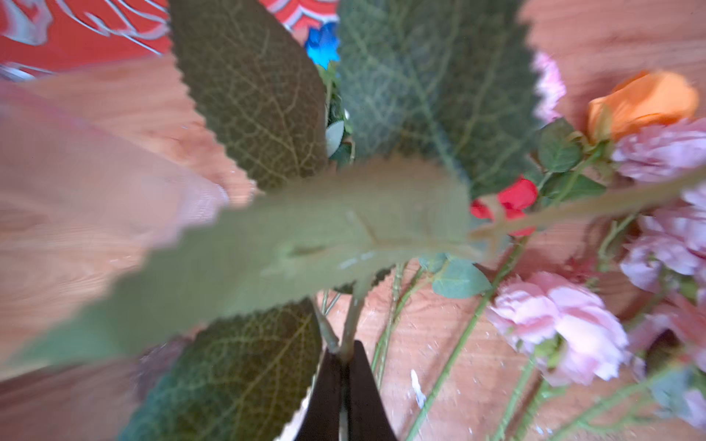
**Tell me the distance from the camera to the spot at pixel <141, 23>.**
38.7 cm

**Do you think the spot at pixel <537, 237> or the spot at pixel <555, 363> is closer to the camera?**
the spot at pixel <555, 363>

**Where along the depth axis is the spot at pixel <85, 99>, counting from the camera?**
41.1 cm

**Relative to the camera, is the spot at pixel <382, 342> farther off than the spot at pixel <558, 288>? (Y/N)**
Y

